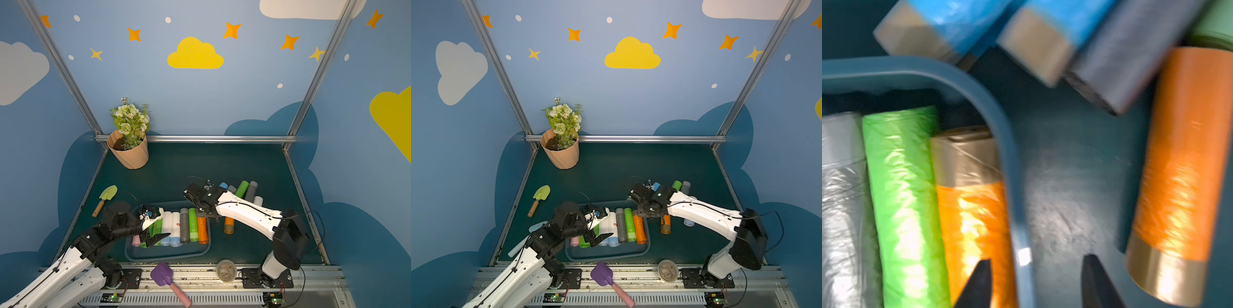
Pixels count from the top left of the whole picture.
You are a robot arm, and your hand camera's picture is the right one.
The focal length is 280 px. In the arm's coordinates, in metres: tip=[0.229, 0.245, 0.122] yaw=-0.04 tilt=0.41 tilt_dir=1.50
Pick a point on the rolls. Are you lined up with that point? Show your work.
Rolls: at (973, 220)
Where the gripper would land: (1029, 186)
Error right in the picture ~ -0.034 m
Error up in the picture ~ -0.005 m
Picture right, in the arm's axes = (cos(yaw), sin(yaw)) = (cos(-0.04), sin(-0.04)) = (0.999, -0.040)
Picture up, in the arm's axes = (-sin(yaw), cos(yaw)) = (0.040, 0.999)
Move = error right * picture right + error up * picture up = -0.034 * (0.999, -0.040) + (-0.005) * (0.040, 0.999) = (-0.034, -0.004) m
Target = tip + move = (0.229, 0.245) + (-0.034, -0.004) = (0.195, 0.241) m
Length of the move = sqrt((-0.034)**2 + (-0.004)**2) = 0.034 m
Lined up (within 0.02 m)? 0.034 >= 0.02, so no
